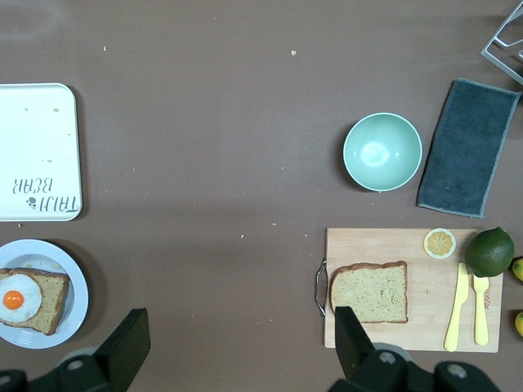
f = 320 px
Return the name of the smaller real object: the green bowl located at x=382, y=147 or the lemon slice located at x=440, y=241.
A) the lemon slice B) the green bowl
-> A
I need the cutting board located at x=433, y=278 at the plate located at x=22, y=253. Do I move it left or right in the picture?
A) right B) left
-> B
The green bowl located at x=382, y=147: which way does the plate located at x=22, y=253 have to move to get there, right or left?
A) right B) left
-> A
